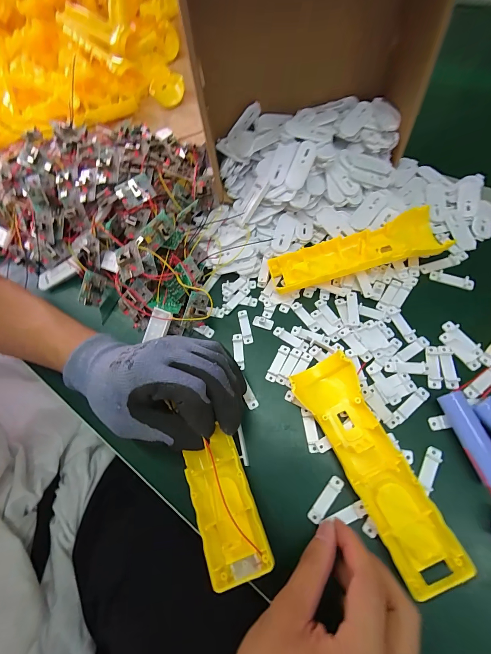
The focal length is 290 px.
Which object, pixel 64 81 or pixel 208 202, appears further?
pixel 64 81

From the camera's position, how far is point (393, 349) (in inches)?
10.25

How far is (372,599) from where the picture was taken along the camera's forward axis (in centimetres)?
15.9

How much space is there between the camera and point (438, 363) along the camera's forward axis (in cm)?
24.8

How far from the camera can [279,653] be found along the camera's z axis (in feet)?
0.51

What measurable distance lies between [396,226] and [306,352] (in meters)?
0.15

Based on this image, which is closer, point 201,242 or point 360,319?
point 360,319

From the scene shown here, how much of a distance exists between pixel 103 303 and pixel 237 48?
0.34 metres

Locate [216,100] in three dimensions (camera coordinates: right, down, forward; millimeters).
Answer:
(-43, -339, 440)

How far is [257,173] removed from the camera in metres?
0.31

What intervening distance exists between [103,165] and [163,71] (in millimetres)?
277

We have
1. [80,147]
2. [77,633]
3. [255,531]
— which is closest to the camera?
[255,531]

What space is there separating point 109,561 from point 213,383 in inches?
7.77

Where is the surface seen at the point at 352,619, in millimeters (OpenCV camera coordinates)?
(55, 152, 153)

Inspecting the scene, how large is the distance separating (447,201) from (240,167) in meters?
0.22

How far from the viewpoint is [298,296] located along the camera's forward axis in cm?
29.8

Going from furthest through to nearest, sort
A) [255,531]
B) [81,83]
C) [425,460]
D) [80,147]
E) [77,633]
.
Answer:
1. [81,83]
2. [80,147]
3. [77,633]
4. [425,460]
5. [255,531]

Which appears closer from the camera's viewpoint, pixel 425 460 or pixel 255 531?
pixel 255 531

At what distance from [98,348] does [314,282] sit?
0.678 feet

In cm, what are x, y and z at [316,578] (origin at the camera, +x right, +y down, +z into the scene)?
(4.4, 15.7, 18.4)

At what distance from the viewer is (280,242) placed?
0.32m

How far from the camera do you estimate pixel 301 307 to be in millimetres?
292

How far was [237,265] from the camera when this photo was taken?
0.32 m
